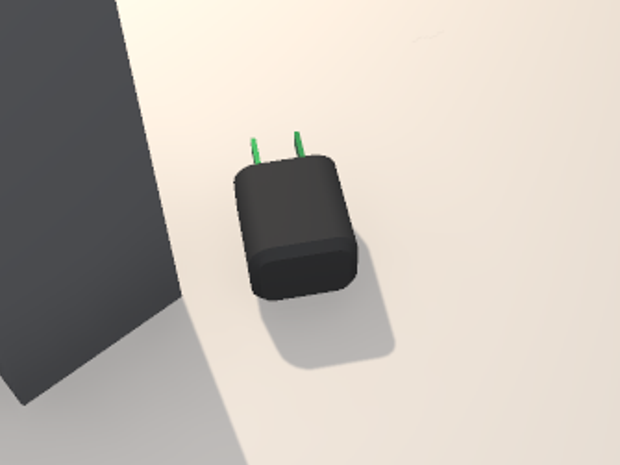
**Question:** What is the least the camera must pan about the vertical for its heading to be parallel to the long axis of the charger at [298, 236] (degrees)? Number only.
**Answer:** 9

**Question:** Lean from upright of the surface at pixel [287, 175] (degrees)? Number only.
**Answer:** 90

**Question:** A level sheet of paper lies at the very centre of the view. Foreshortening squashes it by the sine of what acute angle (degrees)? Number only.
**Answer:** 52

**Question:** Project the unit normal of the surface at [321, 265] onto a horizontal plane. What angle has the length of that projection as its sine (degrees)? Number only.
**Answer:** 90

